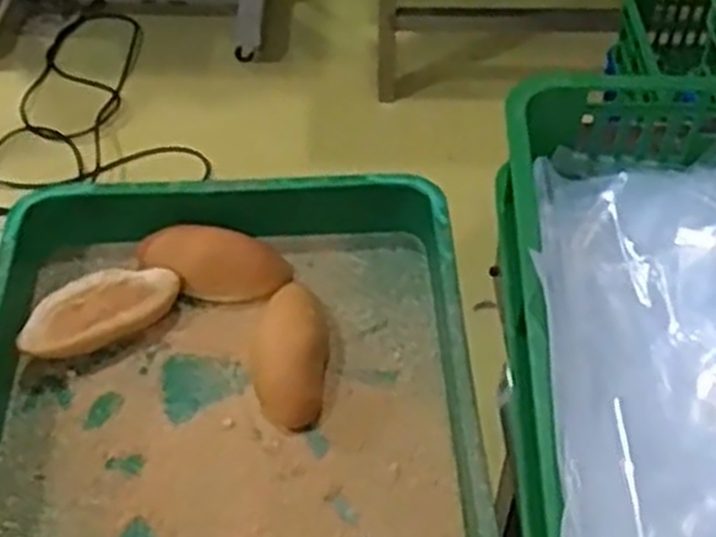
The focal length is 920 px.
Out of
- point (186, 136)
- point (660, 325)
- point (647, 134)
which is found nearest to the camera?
point (660, 325)

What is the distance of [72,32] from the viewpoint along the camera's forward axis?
8.081ft

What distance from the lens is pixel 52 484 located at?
0.778 metres

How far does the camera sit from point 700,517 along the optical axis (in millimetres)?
546

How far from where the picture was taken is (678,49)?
5.622ft

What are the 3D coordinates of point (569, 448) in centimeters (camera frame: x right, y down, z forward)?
(13.1, 11.1, 56.9)

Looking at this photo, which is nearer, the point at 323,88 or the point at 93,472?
the point at 93,472

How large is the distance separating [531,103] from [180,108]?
5.678 ft

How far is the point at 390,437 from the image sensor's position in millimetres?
807

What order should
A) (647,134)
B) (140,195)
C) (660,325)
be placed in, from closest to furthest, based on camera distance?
(660,325) < (647,134) < (140,195)

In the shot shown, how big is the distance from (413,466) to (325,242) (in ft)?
0.926

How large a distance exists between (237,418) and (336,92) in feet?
5.290

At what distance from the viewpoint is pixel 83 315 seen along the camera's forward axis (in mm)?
847

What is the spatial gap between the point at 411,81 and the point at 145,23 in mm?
766

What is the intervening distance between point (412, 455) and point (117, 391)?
27.4 cm

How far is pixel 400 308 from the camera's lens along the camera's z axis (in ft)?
2.973

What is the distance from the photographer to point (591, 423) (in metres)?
0.582

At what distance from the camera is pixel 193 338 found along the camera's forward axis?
879 mm

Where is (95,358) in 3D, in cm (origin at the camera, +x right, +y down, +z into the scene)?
(-24.5, 8.4, 86.1)

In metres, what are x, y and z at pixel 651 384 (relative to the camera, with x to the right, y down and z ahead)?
(0.194, 0.077, 0.607)

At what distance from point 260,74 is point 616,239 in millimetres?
1823

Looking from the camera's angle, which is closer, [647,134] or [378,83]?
[647,134]

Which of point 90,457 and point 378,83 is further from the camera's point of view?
point 378,83
